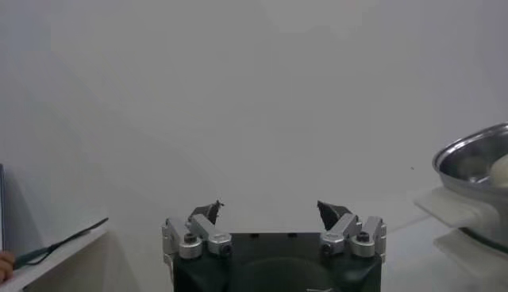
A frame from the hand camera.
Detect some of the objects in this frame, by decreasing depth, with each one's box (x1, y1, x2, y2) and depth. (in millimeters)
1. black cable: [13, 217, 109, 270], 552 mm
2. silver metal pot: [433, 122, 508, 247], 387 mm

